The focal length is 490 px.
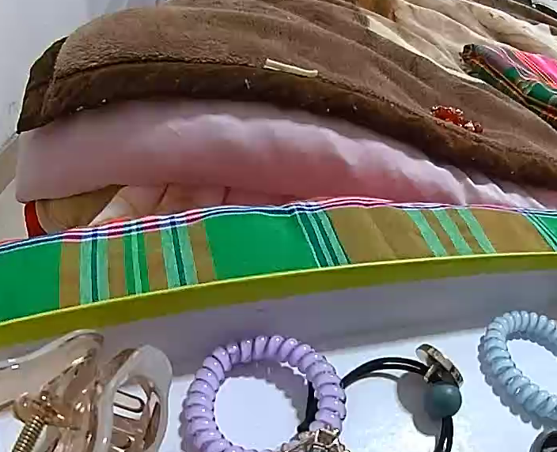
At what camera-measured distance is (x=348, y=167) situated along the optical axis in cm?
35.4

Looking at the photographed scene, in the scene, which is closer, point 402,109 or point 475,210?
point 475,210

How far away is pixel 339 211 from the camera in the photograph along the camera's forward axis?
0.773 ft

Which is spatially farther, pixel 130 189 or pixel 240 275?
pixel 130 189

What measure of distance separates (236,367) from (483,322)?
10.5 cm

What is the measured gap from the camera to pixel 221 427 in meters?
0.145

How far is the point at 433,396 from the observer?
0.150 meters

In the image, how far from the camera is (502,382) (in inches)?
6.39

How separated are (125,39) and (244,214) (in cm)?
23.8

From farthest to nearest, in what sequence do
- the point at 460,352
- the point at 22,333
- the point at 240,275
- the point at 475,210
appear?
the point at 475,210
the point at 240,275
the point at 460,352
the point at 22,333

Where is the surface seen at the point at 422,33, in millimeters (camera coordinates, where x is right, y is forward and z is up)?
(215, 700, 314)

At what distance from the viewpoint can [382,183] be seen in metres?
0.359

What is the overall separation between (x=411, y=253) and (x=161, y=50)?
0.851ft

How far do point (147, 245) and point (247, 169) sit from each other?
0.154 m

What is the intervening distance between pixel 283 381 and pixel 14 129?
125.1 centimetres

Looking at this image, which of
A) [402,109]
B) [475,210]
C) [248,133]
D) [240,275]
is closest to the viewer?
[240,275]

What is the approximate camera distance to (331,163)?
0.353 metres

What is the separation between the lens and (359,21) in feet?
1.842

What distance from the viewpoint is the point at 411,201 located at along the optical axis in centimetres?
36.3

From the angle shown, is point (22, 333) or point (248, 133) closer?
point (22, 333)

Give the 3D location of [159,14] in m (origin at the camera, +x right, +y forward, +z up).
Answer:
(-0.105, 0.410, 0.200)

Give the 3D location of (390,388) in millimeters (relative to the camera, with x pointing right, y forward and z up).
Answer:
(40, 161, -56)
